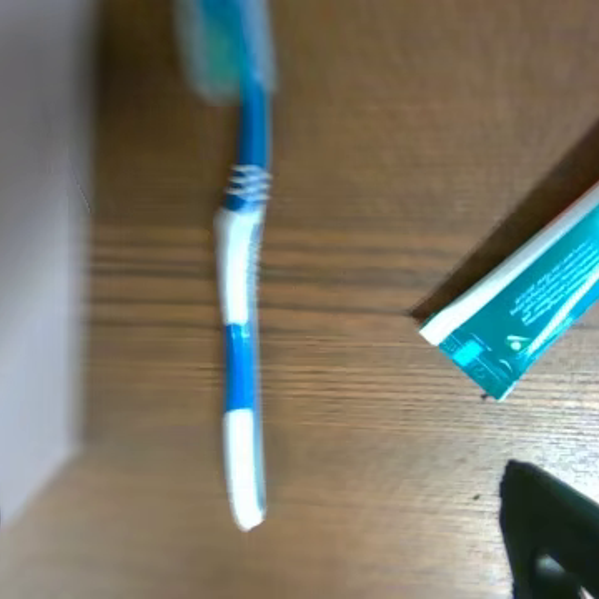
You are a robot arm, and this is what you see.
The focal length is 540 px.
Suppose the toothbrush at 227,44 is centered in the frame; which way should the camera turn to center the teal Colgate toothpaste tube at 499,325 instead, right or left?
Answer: right
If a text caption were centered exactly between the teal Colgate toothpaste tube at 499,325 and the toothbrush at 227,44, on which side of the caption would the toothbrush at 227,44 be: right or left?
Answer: left
